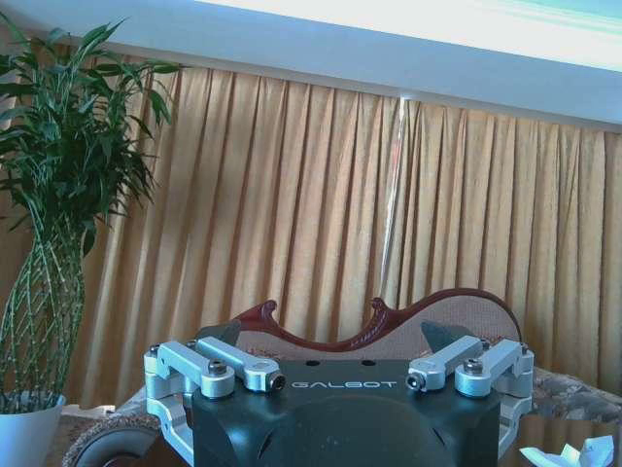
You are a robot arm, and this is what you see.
Input: which is deeper the surface at x=541, y=87 or the surface at x=498, y=25
Options: the surface at x=541, y=87 | the surface at x=498, y=25
Output: the surface at x=541, y=87
Input: Can you tell how far the surface at x=434, y=106 is from the camera?
Options: 9ft | 6ft | 4ft | 13ft
Output: 9ft
Input: Give an estimate of the distance between the surface at x=452, y=103 and the surface at x=374, y=244.
Options: 4ft | 8ft
Output: 4ft
Input: How distant is the surface at x=93, y=334 from the surface at x=227, y=129?
Options: 5ft | 8ft
Output: 5ft
